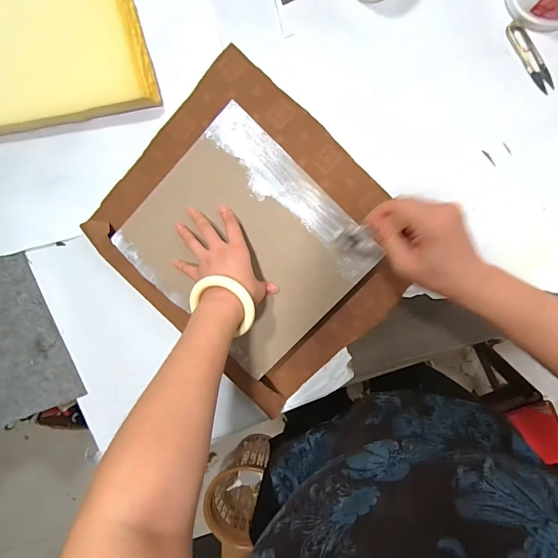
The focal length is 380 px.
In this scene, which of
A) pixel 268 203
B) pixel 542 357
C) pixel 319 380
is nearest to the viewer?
pixel 542 357

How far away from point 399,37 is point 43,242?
0.627m

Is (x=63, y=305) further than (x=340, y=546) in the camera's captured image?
Yes

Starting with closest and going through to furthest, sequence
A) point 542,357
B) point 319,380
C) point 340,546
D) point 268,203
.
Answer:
point 340,546 → point 542,357 → point 268,203 → point 319,380

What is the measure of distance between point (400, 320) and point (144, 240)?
1.313 feet

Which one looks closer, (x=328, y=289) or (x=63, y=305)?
(x=328, y=289)

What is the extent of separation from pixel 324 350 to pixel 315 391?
6.9cm

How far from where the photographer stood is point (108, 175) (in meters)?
0.621

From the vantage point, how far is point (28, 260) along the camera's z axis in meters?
0.604

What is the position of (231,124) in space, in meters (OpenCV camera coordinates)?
(-0.065, -0.209, 0.518)

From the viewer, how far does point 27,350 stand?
0.614 meters

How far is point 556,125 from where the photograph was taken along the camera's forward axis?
0.533m

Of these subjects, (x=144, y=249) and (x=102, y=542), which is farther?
(x=144, y=249)

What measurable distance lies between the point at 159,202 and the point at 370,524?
1.526ft

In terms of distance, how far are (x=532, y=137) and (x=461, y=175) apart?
0.342 feet

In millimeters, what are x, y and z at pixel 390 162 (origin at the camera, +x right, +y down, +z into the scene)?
(164, -171, 557)

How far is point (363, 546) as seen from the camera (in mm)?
203

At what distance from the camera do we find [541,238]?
0.547 m

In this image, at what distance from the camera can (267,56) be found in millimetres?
541

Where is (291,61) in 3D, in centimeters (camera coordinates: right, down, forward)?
(1.8, -31.1, 54.5)

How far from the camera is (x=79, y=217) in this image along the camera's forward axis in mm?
625

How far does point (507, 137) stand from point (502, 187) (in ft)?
0.227

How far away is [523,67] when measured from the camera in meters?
0.524
